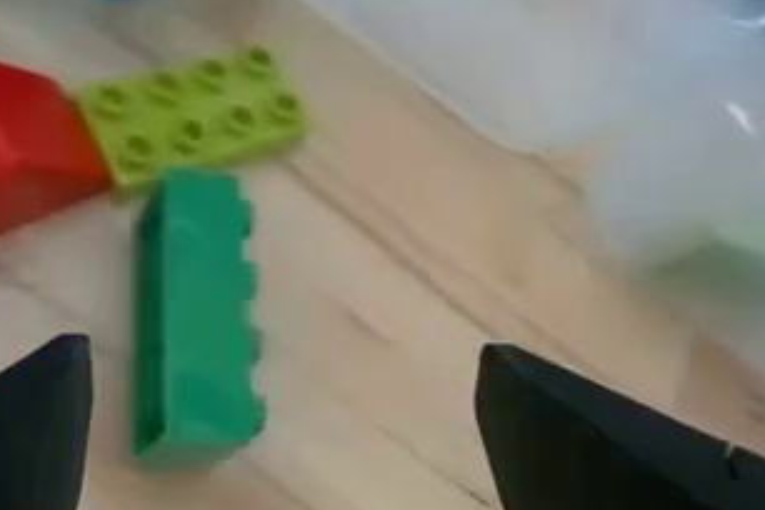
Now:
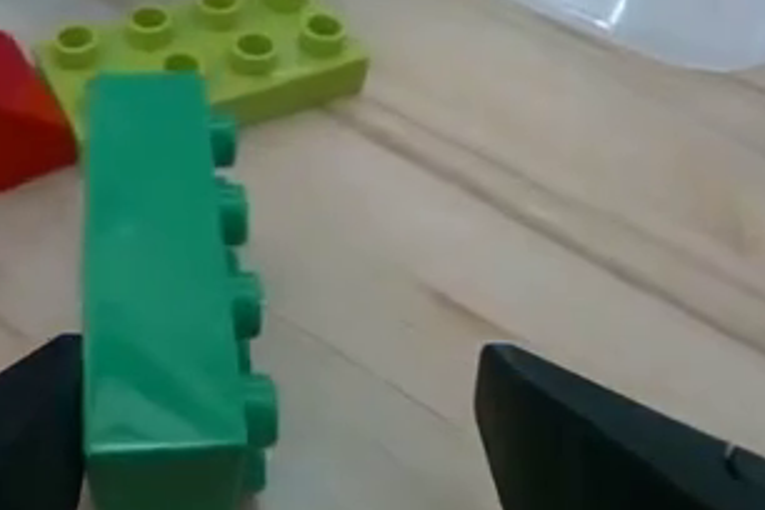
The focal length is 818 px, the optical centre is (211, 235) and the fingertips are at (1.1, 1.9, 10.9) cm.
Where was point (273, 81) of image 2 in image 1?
[249, 140]
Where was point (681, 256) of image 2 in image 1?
[484, 290]
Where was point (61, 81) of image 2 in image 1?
[102, 130]
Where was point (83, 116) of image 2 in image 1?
[123, 166]
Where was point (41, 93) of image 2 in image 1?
[90, 142]
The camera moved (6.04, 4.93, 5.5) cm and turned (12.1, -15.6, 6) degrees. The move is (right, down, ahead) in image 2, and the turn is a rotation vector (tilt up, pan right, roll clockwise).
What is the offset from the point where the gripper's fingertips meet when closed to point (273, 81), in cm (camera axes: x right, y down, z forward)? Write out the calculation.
In image 1: (249, 140)
Lens distortion: small
With the camera's turn undone = (249, 140) rotated by (-12.1, 15.6, -6) degrees = (479, 298)
Parallax in y = 298 - 81 = 217 px
Pixels from centre = 298 - 235 = 63 px
Depth = (focal length * move down - pixels from centre * move ahead) / parallax = (818 * 4.93 - 63 * 5.5) / 217 = (4032.74 - 346.5) / 217 = 3686.24 / 217 = 17.0 cm
Right of the camera = (x - centre x) * depth / focal length = (273 - 211) * 17.0 / 818 = 1.3 cm
Down from the camera = (y - centre y) * depth / focal length = (81 - 235) * 17.0 / 818 = -3.2 cm
From the fingertips = (right, down, depth) - fingertips = (1.3, -3.2, 17.0) - (1.1, 1.9, 10.9) = (0.2, -5.1, 6.1) cm
Between the fingers? no
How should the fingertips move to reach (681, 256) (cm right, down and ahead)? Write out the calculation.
In image 1: (484, 290)
Lens distortion: small
With the camera's turn undone = (484, 290) rotated by (-12.1, 15.6, -6) degrees = (796, 443)
Parallax in y = 443 - 256 = 187 px
Pixels from centre = 443 - 235 = 208 px
Depth = (focal length * move down - pixels from centre * move ahead) / parallax = (818 * 4.93 - 208 * 5.5) / 187 = (4032.74 - 1144) / 187 = 2888.74 / 187 = 15.4 cm
Right of the camera = (x - centre x) * depth / focal length = (681 - 211) * 15.4 / 818 = 8.8 cm
Down from the camera = (y - centre y) * depth / focal length = (256 - 235) * 15.4 / 818 = 0.4 cm
From the fingertips = (right, down, depth) - fingertips = (8.8, 0.4, 15.4) - (1.1, 1.9, 10.9) = (7.7, -1.5, 4.5) cm
Between the fingers? no
